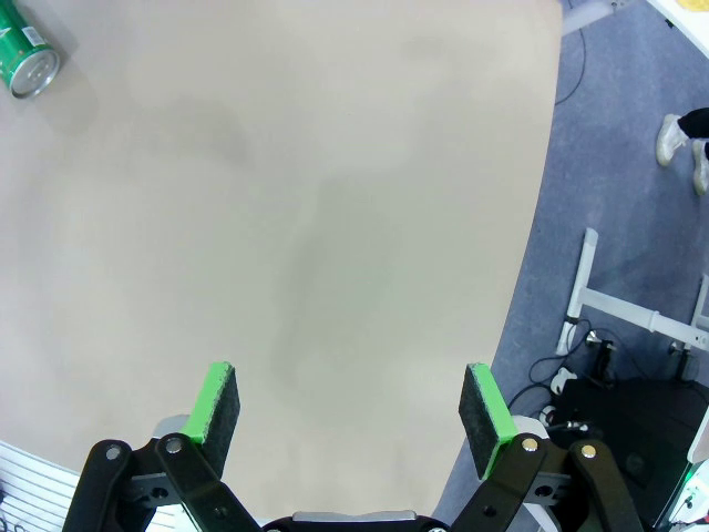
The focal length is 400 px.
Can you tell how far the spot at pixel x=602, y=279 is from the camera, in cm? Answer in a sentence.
The spot at pixel x=602, y=279 has a depth from the camera of 147.0 cm.

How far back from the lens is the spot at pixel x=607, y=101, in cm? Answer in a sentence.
Relative to the camera, the spot at pixel x=607, y=101 sits at a depth of 134.0 cm.

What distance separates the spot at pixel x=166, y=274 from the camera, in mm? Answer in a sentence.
The z-distance from the camera to the spot at pixel x=166, y=274 is 306 mm.

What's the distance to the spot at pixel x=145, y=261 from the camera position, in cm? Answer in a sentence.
The distance from the camera to the spot at pixel x=145, y=261 is 30.1 cm.

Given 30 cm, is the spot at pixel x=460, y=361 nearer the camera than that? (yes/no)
No.

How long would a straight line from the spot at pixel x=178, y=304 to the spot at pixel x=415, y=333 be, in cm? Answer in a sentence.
Measured in 3D, the distance from the spot at pixel x=178, y=304 to the spot at pixel x=415, y=333 is 21.0 cm.

